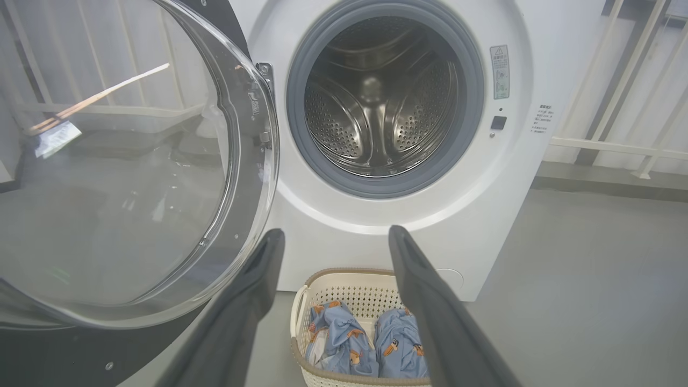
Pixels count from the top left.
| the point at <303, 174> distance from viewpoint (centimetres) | 50.8 |
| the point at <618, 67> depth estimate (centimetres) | 114.1 |
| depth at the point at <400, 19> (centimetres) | 38.6 |
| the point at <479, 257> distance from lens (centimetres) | 57.1 |
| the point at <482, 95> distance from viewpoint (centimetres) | 42.7 |
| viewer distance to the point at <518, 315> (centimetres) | 64.4 |
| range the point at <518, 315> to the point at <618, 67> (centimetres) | 129.5 |
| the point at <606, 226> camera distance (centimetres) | 102.2 |
